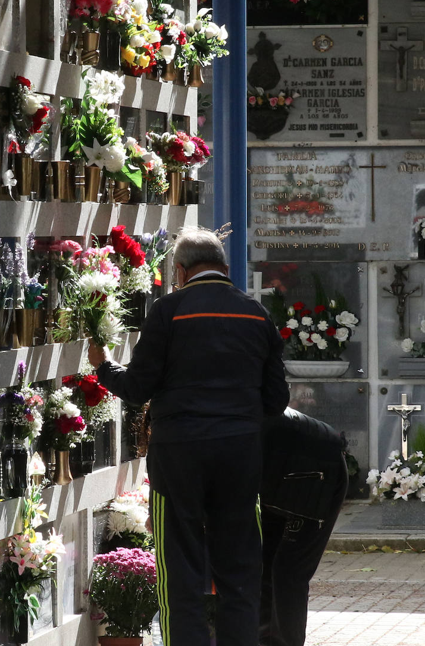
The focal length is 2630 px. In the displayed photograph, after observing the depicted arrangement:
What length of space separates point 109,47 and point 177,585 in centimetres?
291

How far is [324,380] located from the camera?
20.7 meters

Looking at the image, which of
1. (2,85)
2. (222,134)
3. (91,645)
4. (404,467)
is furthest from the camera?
(404,467)

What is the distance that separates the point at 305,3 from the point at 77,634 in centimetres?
1078

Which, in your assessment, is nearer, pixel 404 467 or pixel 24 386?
pixel 24 386

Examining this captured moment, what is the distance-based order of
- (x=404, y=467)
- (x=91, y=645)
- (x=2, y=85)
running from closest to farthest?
1. (x=2, y=85)
2. (x=91, y=645)
3. (x=404, y=467)

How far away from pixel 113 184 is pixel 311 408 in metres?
9.78

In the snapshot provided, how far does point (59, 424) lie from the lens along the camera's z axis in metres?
10.3

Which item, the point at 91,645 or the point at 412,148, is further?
the point at 412,148

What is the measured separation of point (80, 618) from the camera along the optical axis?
11.0 meters

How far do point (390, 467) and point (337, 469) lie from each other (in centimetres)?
834

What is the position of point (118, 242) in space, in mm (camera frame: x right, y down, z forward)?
(-394, -337, 11054)

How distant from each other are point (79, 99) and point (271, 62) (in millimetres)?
10416

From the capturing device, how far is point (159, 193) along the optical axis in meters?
12.2

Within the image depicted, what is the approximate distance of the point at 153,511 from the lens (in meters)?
9.45

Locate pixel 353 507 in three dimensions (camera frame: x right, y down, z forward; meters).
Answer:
(1.09, 1.41, 20.19)

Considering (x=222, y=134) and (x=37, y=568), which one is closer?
(x=37, y=568)

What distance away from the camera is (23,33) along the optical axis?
10.0 m

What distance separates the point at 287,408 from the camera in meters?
9.97

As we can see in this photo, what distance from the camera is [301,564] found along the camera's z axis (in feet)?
32.6

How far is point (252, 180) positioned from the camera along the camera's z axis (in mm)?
21299

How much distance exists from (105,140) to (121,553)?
5.85ft

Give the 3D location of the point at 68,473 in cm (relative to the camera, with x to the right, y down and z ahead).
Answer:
(-58, 60, 1055)
